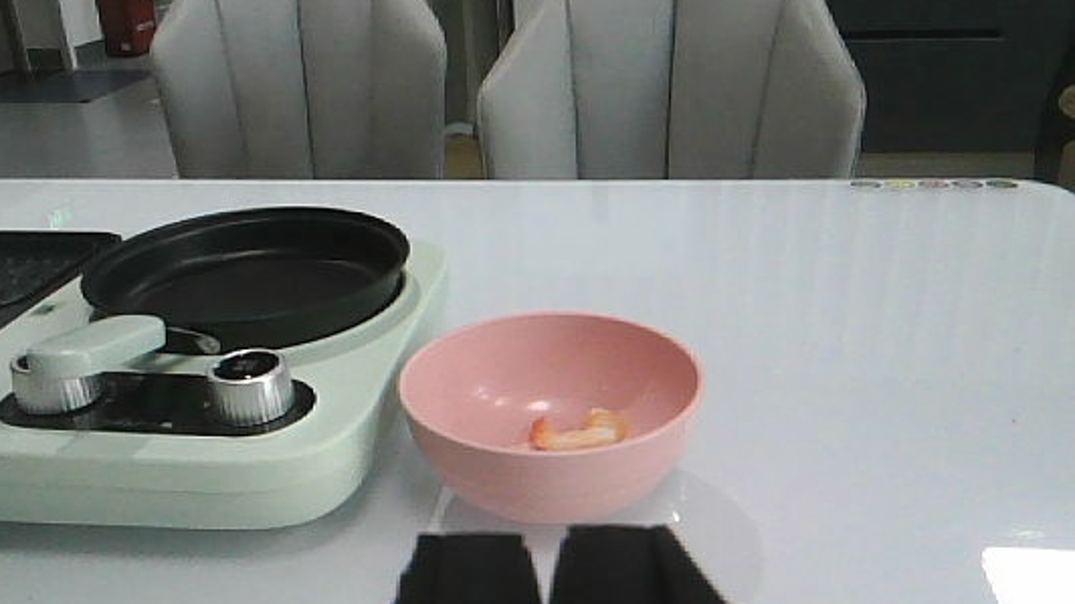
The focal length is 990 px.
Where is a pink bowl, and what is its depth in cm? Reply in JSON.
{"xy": [556, 400], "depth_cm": 48.3}
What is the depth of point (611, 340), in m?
0.483
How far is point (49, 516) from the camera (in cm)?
40.4
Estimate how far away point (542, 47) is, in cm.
128.2
